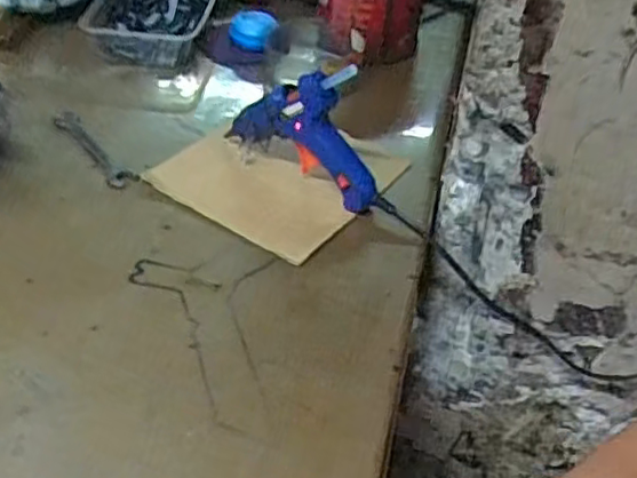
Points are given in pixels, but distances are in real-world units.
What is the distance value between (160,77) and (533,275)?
1.354ft

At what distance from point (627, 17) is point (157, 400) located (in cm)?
33.5

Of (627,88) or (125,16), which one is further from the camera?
(125,16)

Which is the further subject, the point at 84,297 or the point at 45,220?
the point at 45,220

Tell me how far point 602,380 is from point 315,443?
10.67 inches

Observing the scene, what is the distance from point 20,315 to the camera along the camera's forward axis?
468 mm

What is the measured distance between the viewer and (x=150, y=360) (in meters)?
0.444

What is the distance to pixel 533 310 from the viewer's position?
543mm

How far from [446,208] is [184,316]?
0.791 ft

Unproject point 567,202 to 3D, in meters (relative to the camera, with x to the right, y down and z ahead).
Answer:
(0.160, -0.023, 0.477)

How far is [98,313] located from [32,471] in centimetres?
11.5

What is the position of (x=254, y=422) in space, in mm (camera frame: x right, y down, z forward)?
(-37, 105, 416)

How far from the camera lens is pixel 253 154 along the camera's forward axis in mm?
607

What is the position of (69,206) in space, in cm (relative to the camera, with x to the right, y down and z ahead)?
(-19.3, -2.5, 55.7)

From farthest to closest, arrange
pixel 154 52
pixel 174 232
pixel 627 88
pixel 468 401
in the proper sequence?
1. pixel 154 52
2. pixel 468 401
3. pixel 174 232
4. pixel 627 88

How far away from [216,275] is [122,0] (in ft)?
1.404

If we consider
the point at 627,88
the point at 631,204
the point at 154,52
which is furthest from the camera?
the point at 154,52

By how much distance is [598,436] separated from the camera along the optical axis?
0.612 m

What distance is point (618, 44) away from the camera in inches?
16.02

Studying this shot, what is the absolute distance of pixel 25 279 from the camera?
0.496 m

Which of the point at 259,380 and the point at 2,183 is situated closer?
the point at 259,380

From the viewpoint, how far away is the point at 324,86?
1.765ft

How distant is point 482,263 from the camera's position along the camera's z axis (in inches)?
22.73
